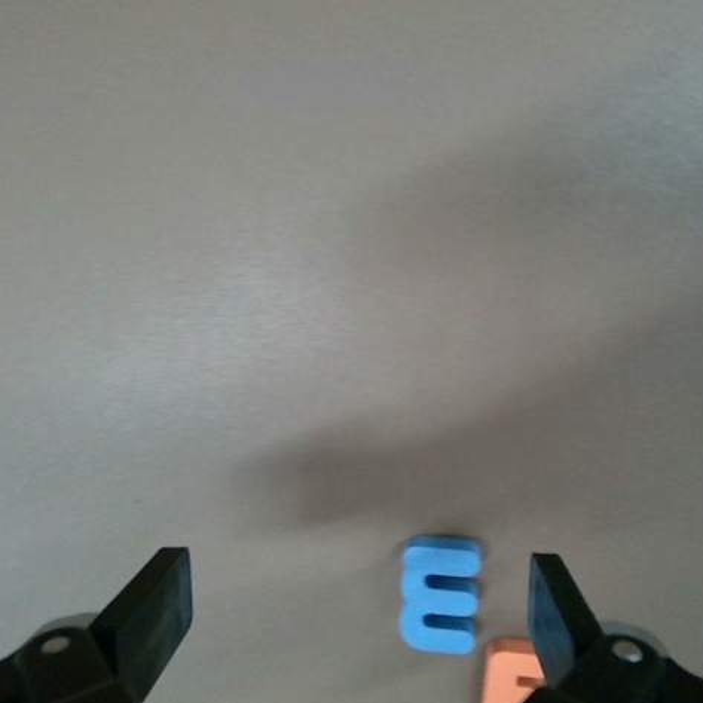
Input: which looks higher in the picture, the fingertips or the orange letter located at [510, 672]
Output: The fingertips are higher in the picture.
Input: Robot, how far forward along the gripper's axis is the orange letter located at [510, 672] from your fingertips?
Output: Looking down the gripper's axis, the fingertips are behind the orange letter located at [510, 672] by 0.017m.
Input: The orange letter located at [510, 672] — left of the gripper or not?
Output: no
